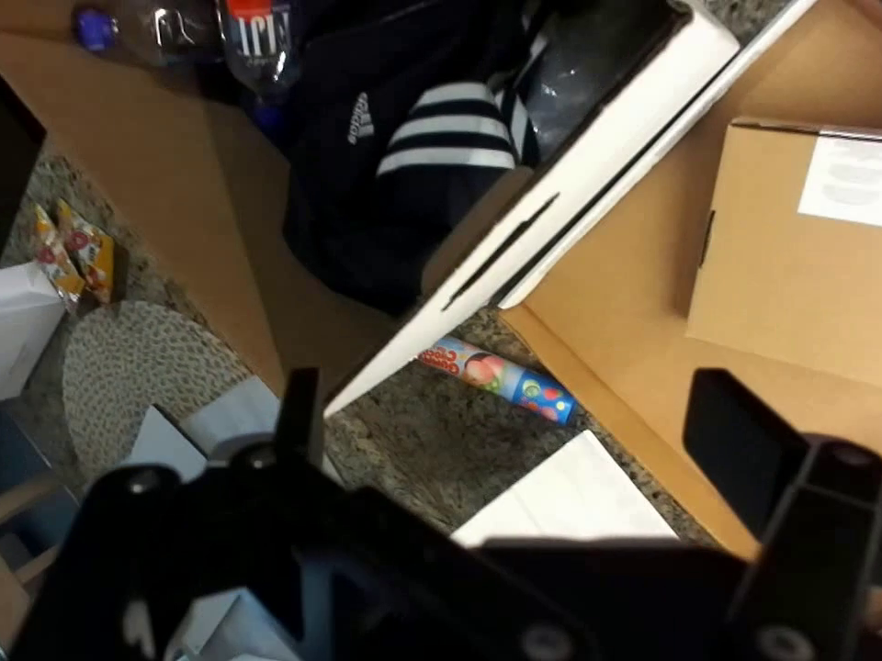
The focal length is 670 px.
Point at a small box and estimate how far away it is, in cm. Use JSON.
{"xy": [831, 292], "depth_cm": 44.7}
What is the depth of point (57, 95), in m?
0.496
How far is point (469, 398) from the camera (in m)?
0.663
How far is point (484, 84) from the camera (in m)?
0.416
